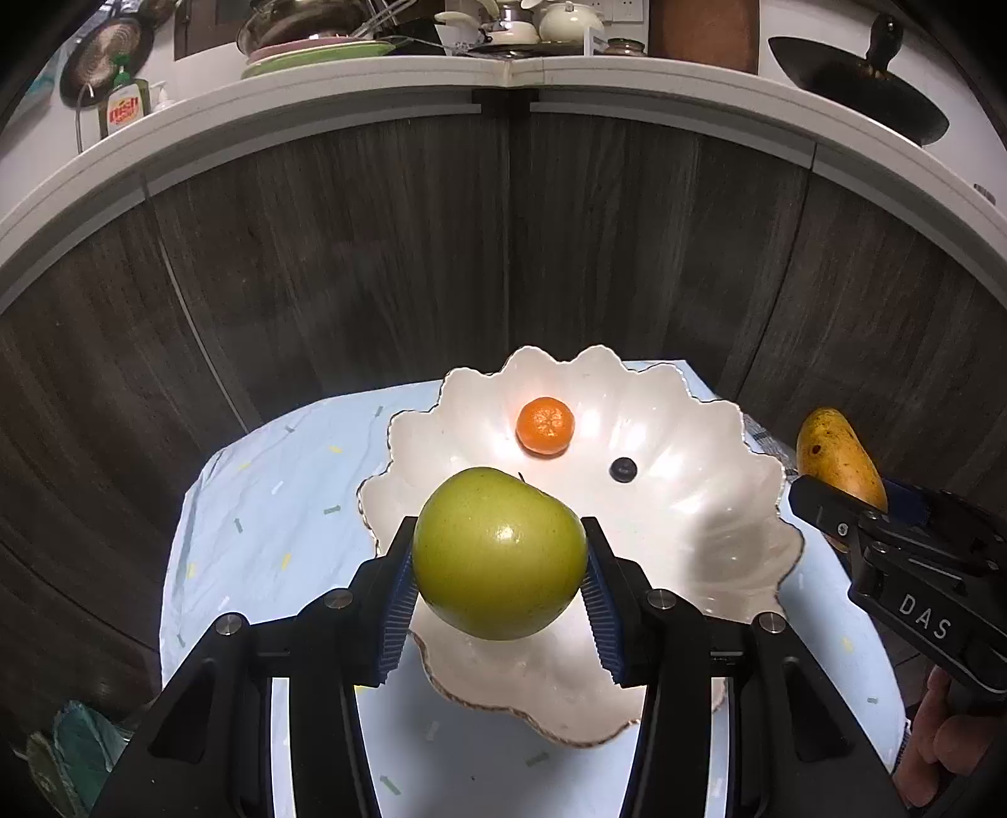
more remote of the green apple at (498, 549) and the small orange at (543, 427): small orange
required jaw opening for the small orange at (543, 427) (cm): 4.5
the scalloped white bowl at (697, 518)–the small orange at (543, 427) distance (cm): 14.2
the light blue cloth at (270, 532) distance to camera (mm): 268
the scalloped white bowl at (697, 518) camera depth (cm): 26.6
